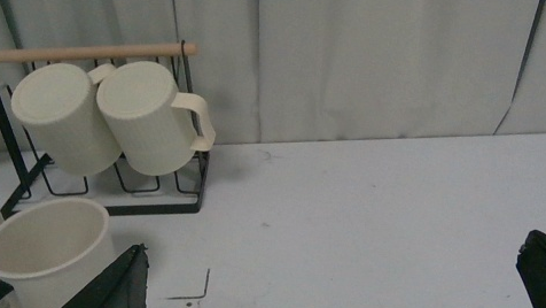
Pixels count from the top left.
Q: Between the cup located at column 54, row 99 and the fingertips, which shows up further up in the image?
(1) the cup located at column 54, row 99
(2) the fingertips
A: 1
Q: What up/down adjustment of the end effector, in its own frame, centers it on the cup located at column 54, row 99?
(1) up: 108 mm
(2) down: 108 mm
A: 2
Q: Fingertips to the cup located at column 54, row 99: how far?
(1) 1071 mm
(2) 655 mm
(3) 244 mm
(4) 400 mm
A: 4
